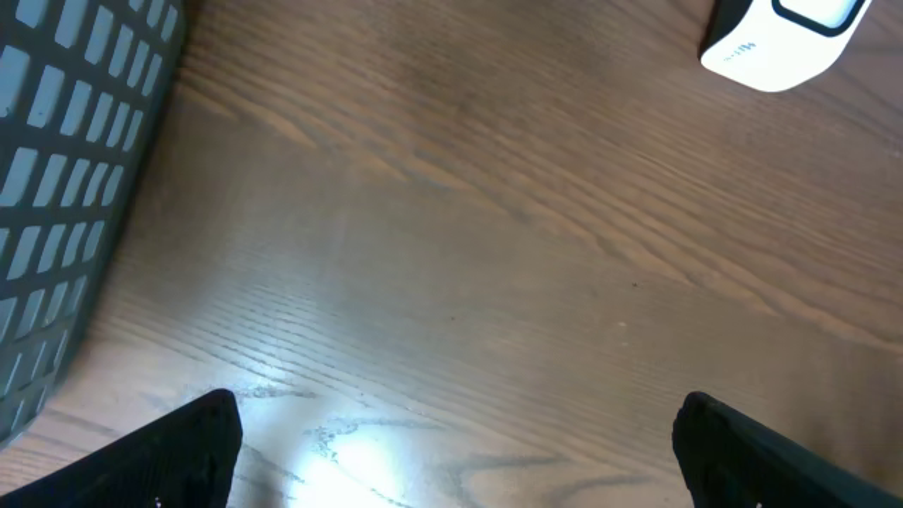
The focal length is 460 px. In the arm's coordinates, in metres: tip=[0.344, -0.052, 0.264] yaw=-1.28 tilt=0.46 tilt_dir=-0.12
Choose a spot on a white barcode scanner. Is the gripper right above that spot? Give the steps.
White barcode scanner: pixel (776, 40)
Spot straight below the gripper: (384, 283)
Offset right in the image ~ 0.296 m
Offset up in the image ~ 0.194 m
Image right, in the arm's axes = (cos(yaw), sin(yaw)) = (cos(-1.28), sin(-1.28)) = (0.287, -0.958)
Image up, in the arm's axes = (-sin(yaw), cos(yaw)) = (0.958, 0.287)
Move = offset right * image right + offset up * image up = 0.296 * (0.287, -0.958) + 0.194 * (0.958, 0.287) = (0.271, -0.228) m
New position = tip + move = (0.344, -0.052) + (0.271, -0.228) = (0.615, -0.280) m
Length of the move = sqrt(0.271**2 + (-0.228)**2) = 0.354 m
Lined up (within 0.02 m)? 0.354 >= 0.02, so no
